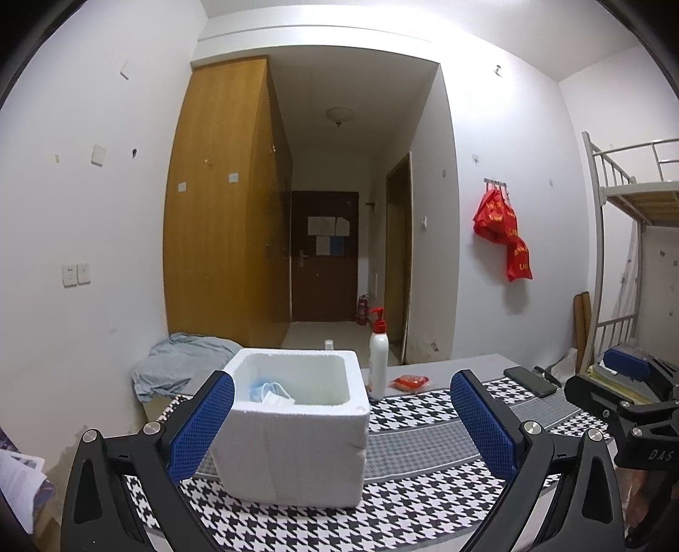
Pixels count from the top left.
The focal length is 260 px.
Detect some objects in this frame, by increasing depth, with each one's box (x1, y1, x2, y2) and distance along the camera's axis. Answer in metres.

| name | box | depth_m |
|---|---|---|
| white foam box | [210, 349, 370, 507] | 0.234 |
| blue face mask | [250, 381, 295, 404] | 0.364 |
| black smartphone | [504, 366, 557, 398] | 0.477 |
| white pump bottle | [368, 307, 389, 400] | 0.526 |
| red snack packet | [390, 375, 429, 393] | 0.568 |
| gray cloth | [132, 333, 242, 403] | 1.165 |
| red plastic bag | [473, 186, 517, 244] | 1.327 |
| red plastic bag | [506, 237, 533, 282] | 1.423 |
| wooden wardrobe | [163, 58, 292, 347] | 1.442 |
| ceiling lamp | [326, 107, 355, 127] | 2.281 |
| brown door | [384, 154, 412, 362] | 2.914 |
| brown door | [291, 192, 359, 321] | 3.978 |
| red fire extinguisher | [357, 295, 368, 326] | 4.014 |

